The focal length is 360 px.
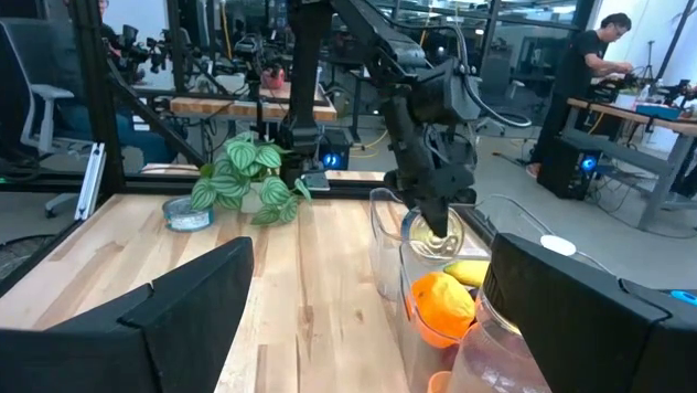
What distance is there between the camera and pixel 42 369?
0.040 metres

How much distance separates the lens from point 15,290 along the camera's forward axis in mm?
455

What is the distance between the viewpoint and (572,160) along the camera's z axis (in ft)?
9.859

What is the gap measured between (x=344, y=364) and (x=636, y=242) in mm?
2875

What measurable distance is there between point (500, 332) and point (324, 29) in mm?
576

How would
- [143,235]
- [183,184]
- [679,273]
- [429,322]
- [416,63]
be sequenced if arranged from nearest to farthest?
[429,322] → [416,63] → [143,235] → [183,184] → [679,273]

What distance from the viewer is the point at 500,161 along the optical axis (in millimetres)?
4048

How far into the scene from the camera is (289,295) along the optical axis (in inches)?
19.71

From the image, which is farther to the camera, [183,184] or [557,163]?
[557,163]

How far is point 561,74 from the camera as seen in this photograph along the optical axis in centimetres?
327.1

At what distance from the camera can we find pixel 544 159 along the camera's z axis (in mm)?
3346

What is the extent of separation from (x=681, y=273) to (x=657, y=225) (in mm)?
774

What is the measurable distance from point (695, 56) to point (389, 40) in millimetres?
4408

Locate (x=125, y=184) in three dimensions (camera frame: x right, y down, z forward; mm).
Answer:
(-464, -24, 739)

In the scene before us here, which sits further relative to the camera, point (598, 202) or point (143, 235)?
point (598, 202)

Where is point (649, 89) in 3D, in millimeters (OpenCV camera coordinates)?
(2492, -881, 2952)

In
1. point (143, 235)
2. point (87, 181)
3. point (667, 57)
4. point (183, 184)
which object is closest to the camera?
point (143, 235)

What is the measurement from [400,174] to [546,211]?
109.37 inches

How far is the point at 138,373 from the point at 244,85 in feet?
6.715

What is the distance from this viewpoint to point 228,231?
644mm

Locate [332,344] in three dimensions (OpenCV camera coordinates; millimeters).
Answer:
(-19, 177, 427)

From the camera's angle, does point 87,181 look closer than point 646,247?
Yes

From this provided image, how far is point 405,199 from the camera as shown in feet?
1.768
